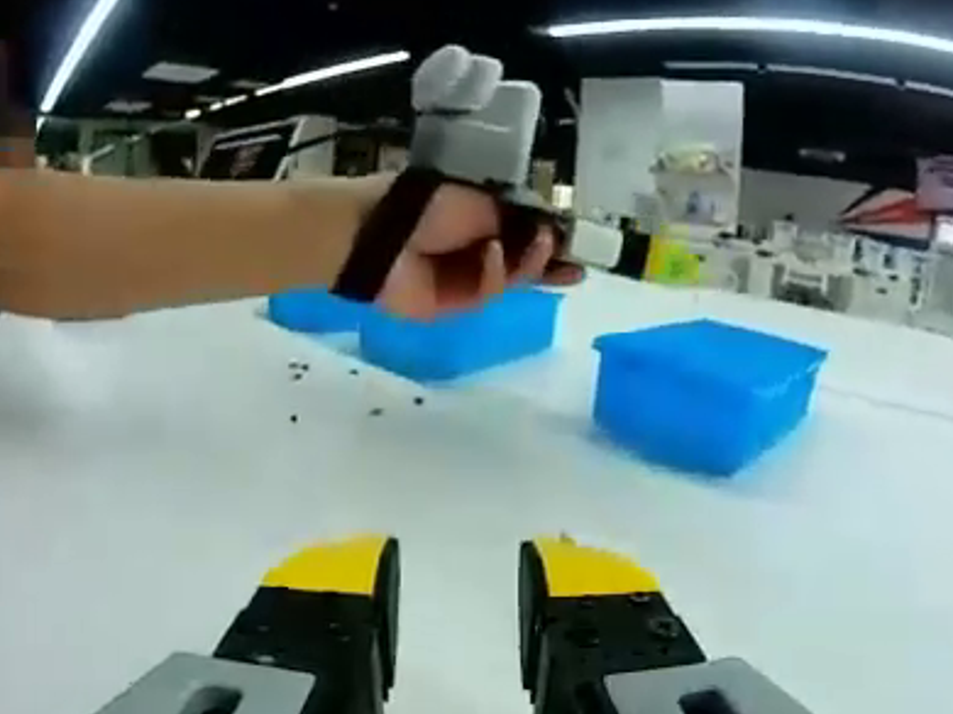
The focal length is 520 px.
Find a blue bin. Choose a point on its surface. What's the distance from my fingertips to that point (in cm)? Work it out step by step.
Where the fingertips would meet: at (503, 506), depth ≈ 12.8 cm
Blue bin: at (511, 328), depth ≈ 44.1 cm
Ahead = object depth − fingertip depth = 44.1 − 12.8 = 31.3 cm
Right of the fingertips ≈ 3.3 cm
Down from the fingertips ≈ -2.7 cm
Distance = √(ahead² + right² + down²) = √(31.3² + 3.3² + (-2.7)²) = 31.6 cm
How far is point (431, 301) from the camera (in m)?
0.27
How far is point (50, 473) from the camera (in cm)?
18.8
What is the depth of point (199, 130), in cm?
466.7
